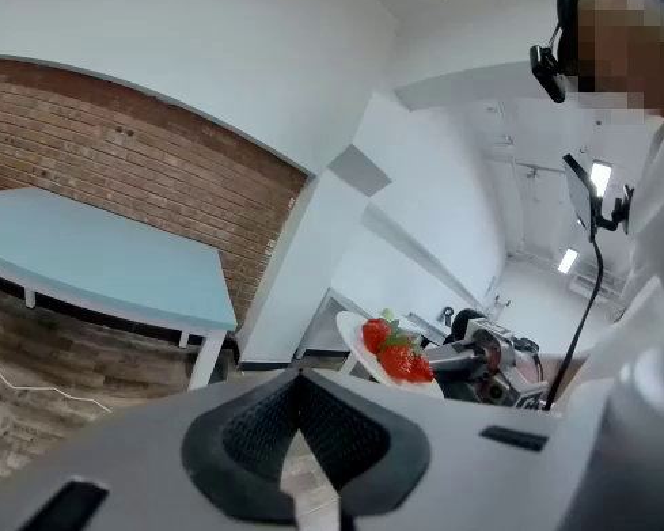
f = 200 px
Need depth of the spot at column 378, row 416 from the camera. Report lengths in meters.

0.065 meters

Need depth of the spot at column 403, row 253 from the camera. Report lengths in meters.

2.010 meters

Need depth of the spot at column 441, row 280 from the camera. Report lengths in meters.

2.695 meters

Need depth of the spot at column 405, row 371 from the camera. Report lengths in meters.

0.188 meters

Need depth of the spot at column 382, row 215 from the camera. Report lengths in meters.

1.674 meters

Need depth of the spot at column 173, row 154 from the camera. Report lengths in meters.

0.809 meters

